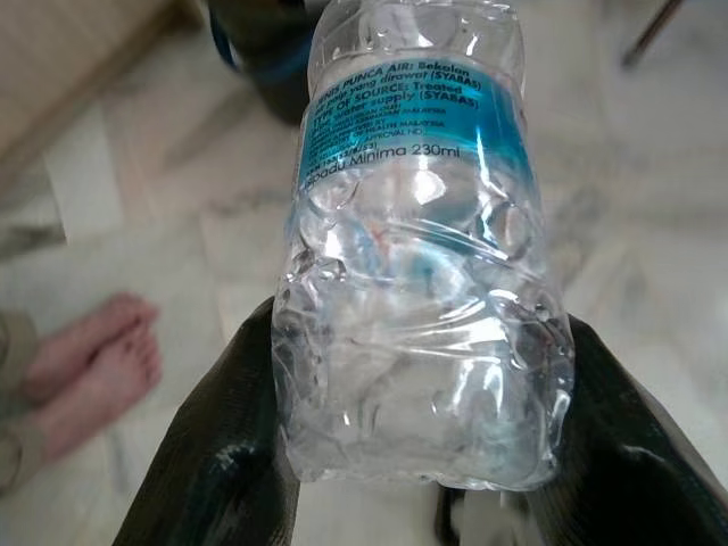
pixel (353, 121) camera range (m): 0.081
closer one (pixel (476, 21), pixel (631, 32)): pixel (476, 21)
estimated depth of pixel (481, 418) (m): 0.062
